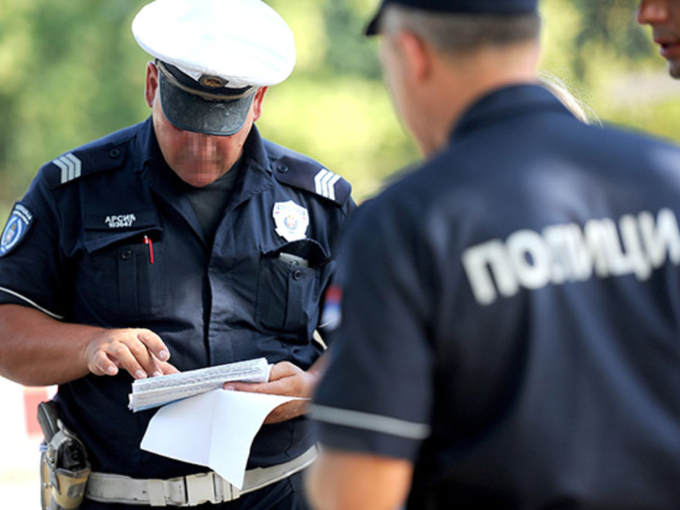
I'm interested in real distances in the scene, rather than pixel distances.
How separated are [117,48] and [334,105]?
4847 mm

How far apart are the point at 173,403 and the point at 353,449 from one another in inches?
92.6

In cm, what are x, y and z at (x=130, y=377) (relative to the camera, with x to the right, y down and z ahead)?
(-56, 33, 518)

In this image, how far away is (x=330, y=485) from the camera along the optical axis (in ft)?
9.21

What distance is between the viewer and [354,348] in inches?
109

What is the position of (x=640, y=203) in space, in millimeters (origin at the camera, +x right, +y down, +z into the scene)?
(447, -77, 2899)

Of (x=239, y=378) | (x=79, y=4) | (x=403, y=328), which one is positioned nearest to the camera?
(x=403, y=328)

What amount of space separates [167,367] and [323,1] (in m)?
30.3

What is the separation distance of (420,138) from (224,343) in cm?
227

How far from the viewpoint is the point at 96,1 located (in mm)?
37822

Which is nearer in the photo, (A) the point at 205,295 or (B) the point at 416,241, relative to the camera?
(B) the point at 416,241

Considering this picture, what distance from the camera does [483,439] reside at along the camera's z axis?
2804 mm

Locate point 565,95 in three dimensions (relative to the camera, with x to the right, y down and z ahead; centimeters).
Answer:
(64, -45, 555)

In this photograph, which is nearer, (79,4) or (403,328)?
(403,328)

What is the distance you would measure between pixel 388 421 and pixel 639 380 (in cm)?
39

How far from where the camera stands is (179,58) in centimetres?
521

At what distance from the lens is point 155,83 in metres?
5.54

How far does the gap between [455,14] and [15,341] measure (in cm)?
262

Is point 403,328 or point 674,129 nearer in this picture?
point 403,328

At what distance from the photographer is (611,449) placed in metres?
2.83

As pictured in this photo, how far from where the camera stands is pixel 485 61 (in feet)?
9.58

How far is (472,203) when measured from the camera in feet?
9.08

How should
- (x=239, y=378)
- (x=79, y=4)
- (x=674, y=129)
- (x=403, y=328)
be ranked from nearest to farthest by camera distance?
(x=403, y=328) → (x=239, y=378) → (x=674, y=129) → (x=79, y=4)
